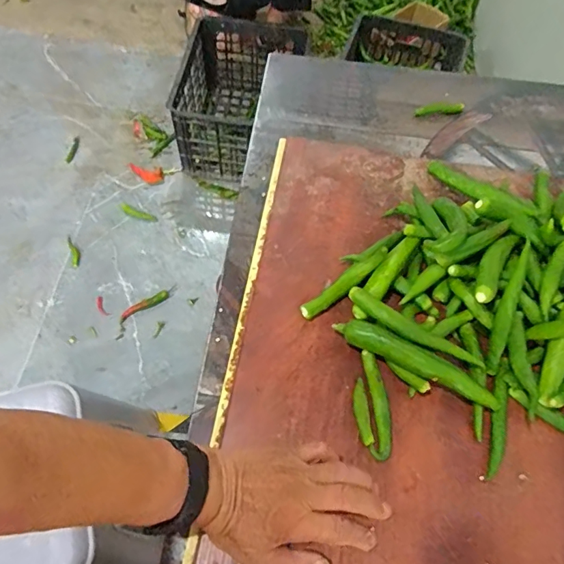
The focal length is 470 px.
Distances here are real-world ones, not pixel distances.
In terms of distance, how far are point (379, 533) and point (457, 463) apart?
0.099m

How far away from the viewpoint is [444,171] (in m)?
0.600

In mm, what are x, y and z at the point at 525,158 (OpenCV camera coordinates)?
(333, -169, 650)

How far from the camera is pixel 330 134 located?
2.159ft

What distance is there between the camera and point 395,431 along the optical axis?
45.5 centimetres

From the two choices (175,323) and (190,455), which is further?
(175,323)

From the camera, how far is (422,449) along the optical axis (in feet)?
1.470

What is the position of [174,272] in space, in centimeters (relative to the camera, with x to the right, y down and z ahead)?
(-32.8, -2.8, 144.8)

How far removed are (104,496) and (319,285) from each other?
30.7 centimetres

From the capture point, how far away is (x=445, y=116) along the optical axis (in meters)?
0.687

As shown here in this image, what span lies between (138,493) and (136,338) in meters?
1.078

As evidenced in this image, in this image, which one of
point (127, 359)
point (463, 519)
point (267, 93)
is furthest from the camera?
point (127, 359)

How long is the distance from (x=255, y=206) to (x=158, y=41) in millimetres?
1918

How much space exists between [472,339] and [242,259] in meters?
0.262

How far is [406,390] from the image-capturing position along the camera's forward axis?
1.538 ft

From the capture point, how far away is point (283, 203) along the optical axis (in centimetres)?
58.6

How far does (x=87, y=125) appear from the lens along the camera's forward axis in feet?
5.628

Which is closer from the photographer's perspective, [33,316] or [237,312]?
[237,312]

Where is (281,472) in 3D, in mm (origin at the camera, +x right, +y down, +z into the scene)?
(0, 157, 391)

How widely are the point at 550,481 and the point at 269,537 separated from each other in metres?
0.268

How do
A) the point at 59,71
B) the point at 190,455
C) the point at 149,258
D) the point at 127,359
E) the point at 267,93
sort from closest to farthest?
the point at 190,455
the point at 267,93
the point at 127,359
the point at 149,258
the point at 59,71

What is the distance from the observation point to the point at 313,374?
0.474 m

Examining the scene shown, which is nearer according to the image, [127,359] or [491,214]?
[491,214]
